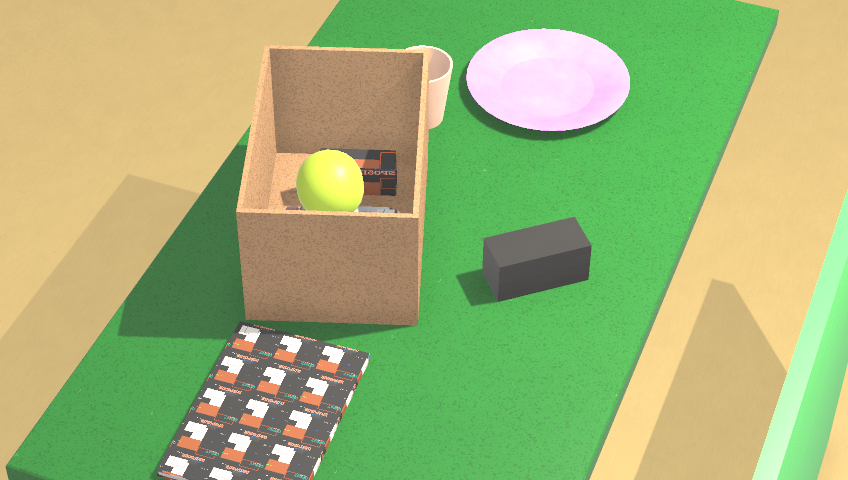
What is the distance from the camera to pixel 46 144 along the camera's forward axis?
3631 millimetres

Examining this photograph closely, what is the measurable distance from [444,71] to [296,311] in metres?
0.427

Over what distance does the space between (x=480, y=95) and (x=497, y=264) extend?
1.186ft

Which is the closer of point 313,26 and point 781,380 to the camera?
point 781,380

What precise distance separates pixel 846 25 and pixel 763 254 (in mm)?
774

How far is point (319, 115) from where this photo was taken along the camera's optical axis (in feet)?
7.396

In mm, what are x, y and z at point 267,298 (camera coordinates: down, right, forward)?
(67, -179, 2064)

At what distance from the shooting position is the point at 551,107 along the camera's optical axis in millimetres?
2367

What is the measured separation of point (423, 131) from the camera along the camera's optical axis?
2073 millimetres

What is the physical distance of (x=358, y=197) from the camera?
6.819ft

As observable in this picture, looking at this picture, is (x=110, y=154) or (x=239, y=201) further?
(x=110, y=154)

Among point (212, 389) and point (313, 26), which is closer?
point (212, 389)

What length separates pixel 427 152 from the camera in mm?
2265

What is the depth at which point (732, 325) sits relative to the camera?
327.5 cm

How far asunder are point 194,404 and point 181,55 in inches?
77.48

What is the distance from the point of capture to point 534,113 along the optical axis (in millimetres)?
2358

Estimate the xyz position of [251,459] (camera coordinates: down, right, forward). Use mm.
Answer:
(235, -185, 1926)
